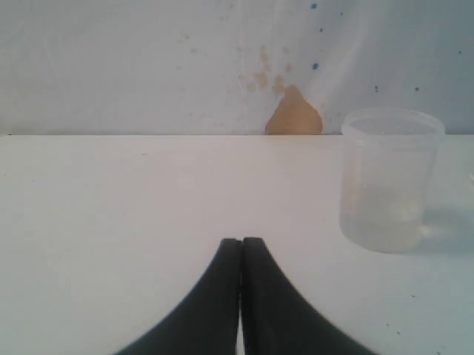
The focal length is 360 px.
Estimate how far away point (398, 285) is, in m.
0.36
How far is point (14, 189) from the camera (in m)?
0.55
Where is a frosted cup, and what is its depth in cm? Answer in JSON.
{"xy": [386, 182], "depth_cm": 36.8}
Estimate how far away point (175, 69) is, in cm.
66.8
